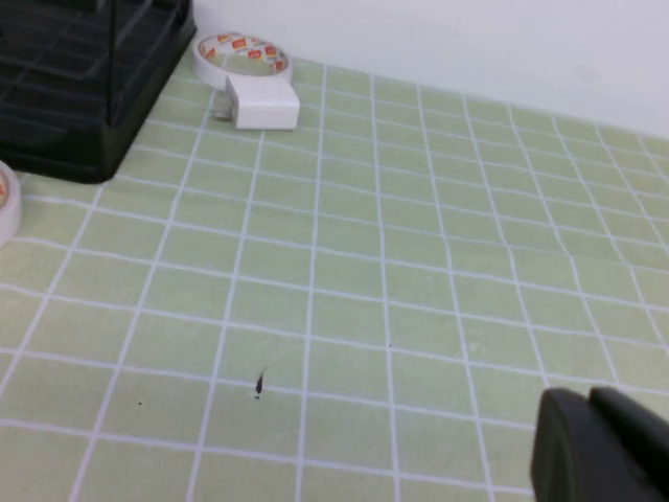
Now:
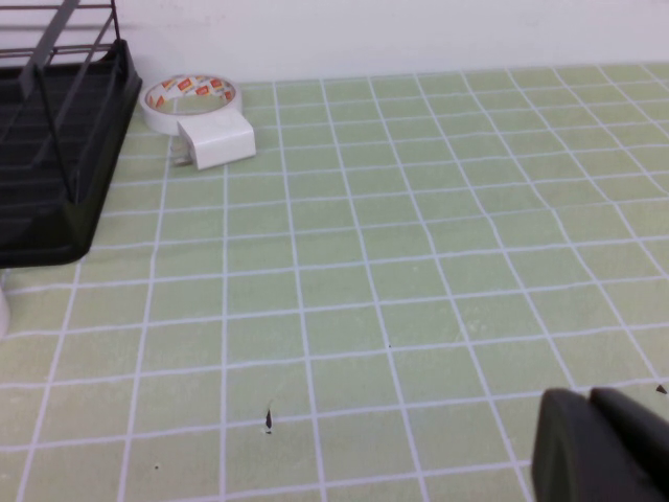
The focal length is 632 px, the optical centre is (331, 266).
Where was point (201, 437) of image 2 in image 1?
[189, 385]
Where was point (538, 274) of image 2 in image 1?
[545, 314]
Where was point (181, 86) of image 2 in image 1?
[235, 44]
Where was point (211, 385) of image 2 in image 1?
[209, 338]
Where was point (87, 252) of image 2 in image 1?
[110, 178]
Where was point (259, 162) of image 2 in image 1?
[297, 137]
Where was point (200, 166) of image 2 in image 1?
[238, 125]
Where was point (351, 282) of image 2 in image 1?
[365, 275]
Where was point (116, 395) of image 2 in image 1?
[113, 324]
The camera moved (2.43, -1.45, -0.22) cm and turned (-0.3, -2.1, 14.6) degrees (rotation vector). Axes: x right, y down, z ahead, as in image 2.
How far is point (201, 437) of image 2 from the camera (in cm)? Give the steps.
In image 1: (189, 385)
Lens distortion: small
Without the rotation = (189, 385) rotated by (0.3, 2.1, -14.6) degrees = (247, 410)
Disparity in x = 247 − 201 = 46 px
Pixels from centre = 247 − 331 = -84 px
Depth = (focal length × move right − pixels from centre × move ahead) / disparity = (632 × 2.43 − (-84) × (-0.22)) / 46 = (1535.76 − 18.48) / 46 = 1517.28 / 46 = 33.0 cm
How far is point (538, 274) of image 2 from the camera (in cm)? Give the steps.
In image 1: (545, 314)
Lens distortion: small
Without the rotation = (545, 314) rotated by (0.3, 2.1, -14.6) degrees = (576, 252)
Disparity in x = 576 − 538 = 38 px
Pixels from centre = 576 − 331 = 245 px
Depth = (focal length × move right − pixels from centre × move ahead) / disparity = (632 × 2.43 − 245 × (-0.22)) / 38 = (1535.76 − (-53.9)) / 38 = 1589.66 / 38 = 41.8 cm
